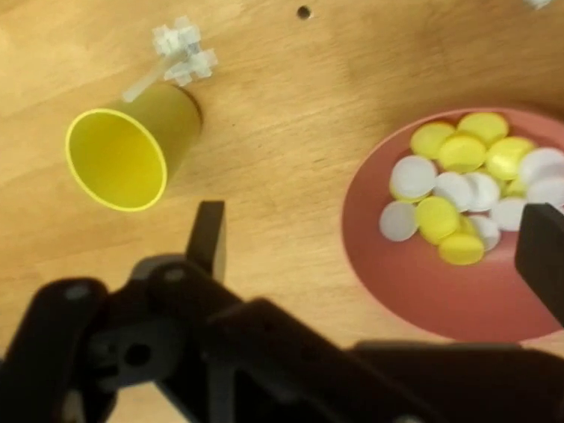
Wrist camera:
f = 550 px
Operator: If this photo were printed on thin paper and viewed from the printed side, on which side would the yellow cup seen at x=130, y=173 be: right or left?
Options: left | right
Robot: left
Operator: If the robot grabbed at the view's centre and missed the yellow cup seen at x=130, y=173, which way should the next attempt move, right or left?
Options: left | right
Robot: left
